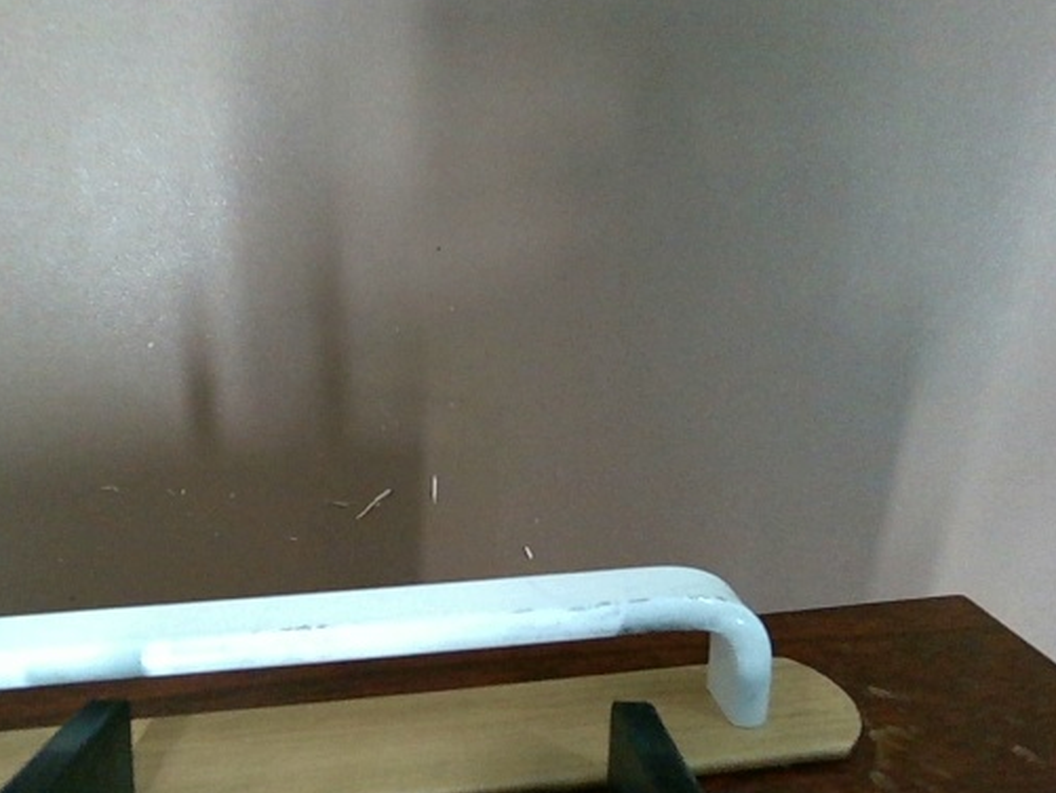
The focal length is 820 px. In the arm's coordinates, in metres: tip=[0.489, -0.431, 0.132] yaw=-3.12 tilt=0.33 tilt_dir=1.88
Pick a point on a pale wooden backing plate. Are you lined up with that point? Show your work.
Pale wooden backing plate: at (270, 764)
Going straight down, the gripper lands at: (372, 723)
Gap right in the image: about -0.020 m
Gap up in the image: about -0.003 m
Image right, in the arm's axes = (cos(yaw), sin(yaw)) = (cos(-3.12), sin(-3.12)) = (-1.000, -0.022)
Image up, in the arm's axes = (-sin(yaw), cos(yaw)) = (0.022, -1.000)
Move = gap right * image right + gap up * image up = -0.020 * (-1.000, -0.022) + (-0.003) * (0.022, -1.000) = (0.020, 0.003) m
Target = tip + move = (0.489, -0.431) + (0.020, 0.003) = (0.509, -0.428) m
Distance to move = sqrt(0.020^2 + 0.003^2) = 0.02022 m
Lined up (within 0.02 m)? 0.02022 >= 0.02, so no
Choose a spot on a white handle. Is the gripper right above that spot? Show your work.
White handle: at (11, 652)
Going straight down, the gripper lands at: (372, 723)
Gap right in the image: about -0.062 m
Gap up in the image: about 0.028 m
Image right, in the arm's axes = (cos(yaw), sin(yaw)) = (cos(-3.12), sin(-3.12)) = (-1.000, -0.022)
Image up, in the arm's axes = (-sin(yaw), cos(yaw)) = (0.022, -1.000)
Move = gap right * image right + gap up * image up = -0.062 * (-1.000, -0.022) + 0.028 * (0.022, -1.000) = (0.063, -0.027) m
Target = tip + move = (0.489, -0.431) + (0.063, -0.027) = (0.552, -0.458) m
Distance to move = sqrt(0.063^2 + (-0.027)^2) = 0.069 m
Lined up (within 0.02 m)? 0.069 >= 0.02, so no
